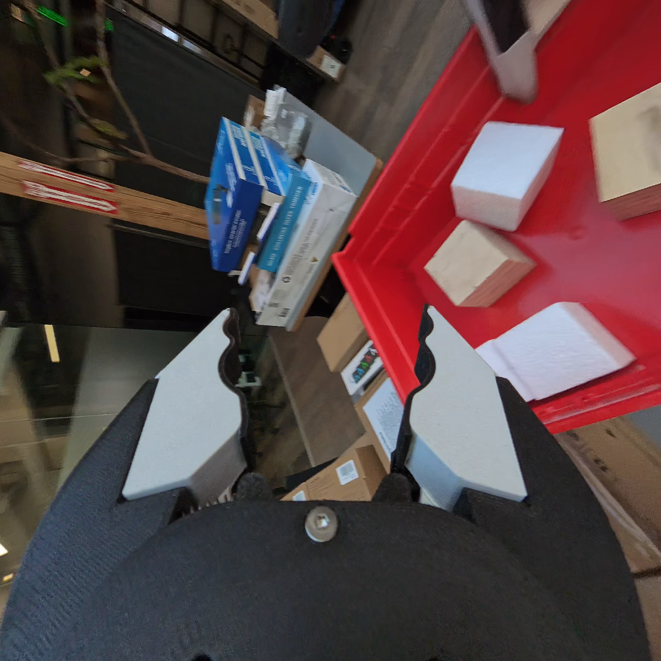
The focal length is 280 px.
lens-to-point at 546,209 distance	0.7 feet.
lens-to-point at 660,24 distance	0.6 feet.
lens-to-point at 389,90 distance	6.9 feet.
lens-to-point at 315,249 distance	3.3 feet.
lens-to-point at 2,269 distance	8.7 feet.
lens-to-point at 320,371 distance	8.8 feet.
